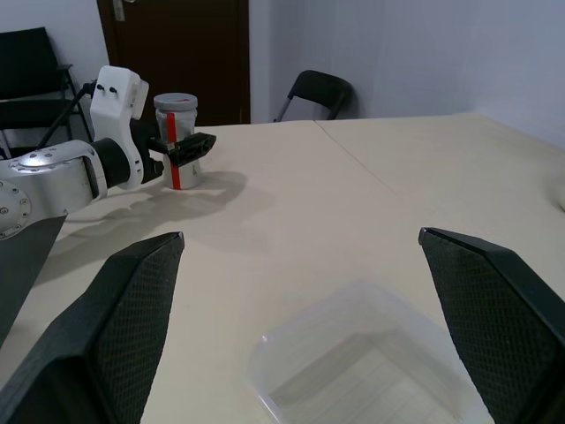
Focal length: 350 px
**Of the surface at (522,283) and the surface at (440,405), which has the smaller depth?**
It's the surface at (522,283).

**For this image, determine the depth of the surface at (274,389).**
It's 9.4 inches away.

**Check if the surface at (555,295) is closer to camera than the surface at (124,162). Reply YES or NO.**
YES

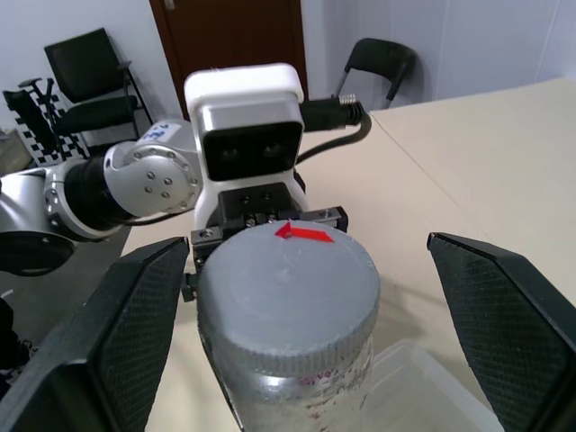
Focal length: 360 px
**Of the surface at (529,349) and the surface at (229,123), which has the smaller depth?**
It's the surface at (529,349).

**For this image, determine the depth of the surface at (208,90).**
It's 5.5 inches away.

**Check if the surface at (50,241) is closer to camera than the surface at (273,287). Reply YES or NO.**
NO

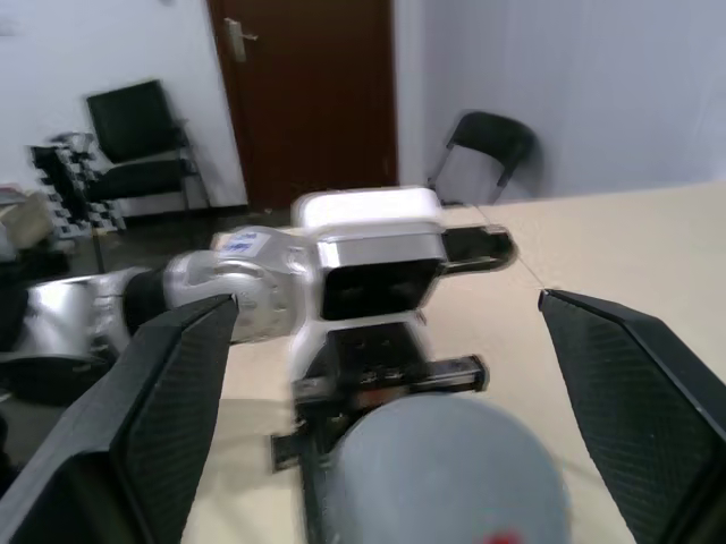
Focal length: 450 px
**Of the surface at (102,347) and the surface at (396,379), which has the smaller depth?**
It's the surface at (396,379).

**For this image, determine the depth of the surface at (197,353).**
It's 3.0 inches away.

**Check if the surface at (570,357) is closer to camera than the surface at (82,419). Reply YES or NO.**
NO

